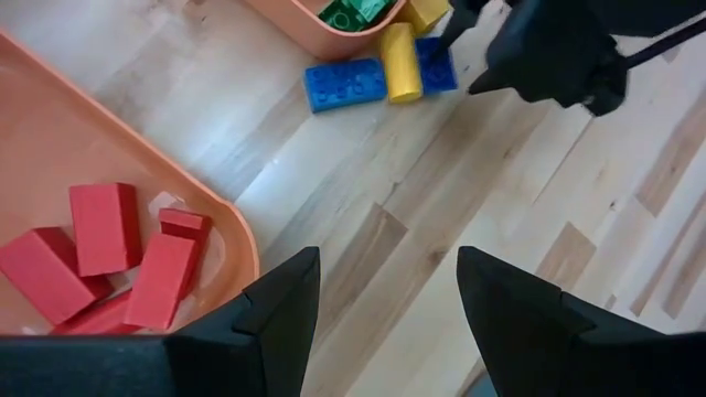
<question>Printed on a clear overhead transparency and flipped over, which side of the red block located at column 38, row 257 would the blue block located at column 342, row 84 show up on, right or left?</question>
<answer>left</answer>
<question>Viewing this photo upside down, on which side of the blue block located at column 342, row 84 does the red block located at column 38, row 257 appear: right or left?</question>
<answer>right</answer>
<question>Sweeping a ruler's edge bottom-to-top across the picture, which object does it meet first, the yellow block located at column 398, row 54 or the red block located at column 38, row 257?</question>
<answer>the red block</answer>
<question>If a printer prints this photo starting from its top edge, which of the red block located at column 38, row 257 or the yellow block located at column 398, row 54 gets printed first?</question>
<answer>the yellow block</answer>
